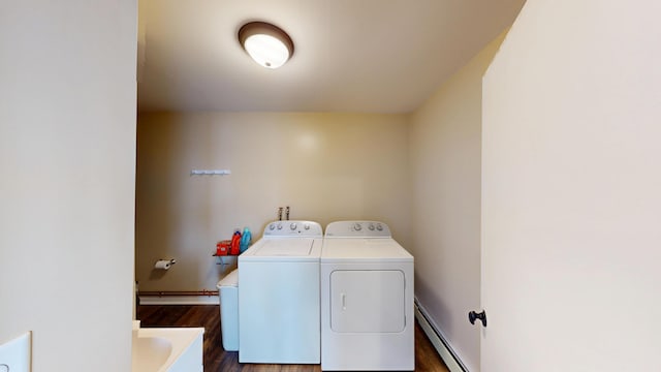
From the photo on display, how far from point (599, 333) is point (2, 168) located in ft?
3.53

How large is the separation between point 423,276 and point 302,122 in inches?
85.4

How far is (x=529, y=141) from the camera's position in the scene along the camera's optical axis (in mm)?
667

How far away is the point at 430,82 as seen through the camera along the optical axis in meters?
2.00

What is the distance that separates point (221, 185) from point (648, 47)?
10.1 ft

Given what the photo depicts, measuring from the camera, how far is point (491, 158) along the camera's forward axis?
90cm

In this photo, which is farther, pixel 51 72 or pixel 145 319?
pixel 145 319

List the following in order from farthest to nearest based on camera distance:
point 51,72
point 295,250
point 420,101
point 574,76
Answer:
point 420,101
point 295,250
point 574,76
point 51,72

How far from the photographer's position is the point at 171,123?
283cm

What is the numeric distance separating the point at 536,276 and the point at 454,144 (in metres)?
1.36

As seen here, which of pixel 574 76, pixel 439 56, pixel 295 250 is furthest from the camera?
pixel 295 250

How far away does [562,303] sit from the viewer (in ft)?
1.82

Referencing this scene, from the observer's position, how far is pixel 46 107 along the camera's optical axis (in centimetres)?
40

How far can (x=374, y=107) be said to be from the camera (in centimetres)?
263

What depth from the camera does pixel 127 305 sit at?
58cm

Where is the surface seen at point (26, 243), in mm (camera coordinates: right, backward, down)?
(-485, -374, 91)

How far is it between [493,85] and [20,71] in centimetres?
123

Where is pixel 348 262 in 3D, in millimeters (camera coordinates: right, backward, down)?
(138, -1790, 587)

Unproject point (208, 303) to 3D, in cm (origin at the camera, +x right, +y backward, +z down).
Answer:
(-147, -281, 140)

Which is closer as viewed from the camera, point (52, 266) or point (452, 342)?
point (52, 266)

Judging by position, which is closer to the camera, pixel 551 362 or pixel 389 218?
pixel 551 362

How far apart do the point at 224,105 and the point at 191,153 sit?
0.74 m

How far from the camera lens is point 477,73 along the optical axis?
1546 mm
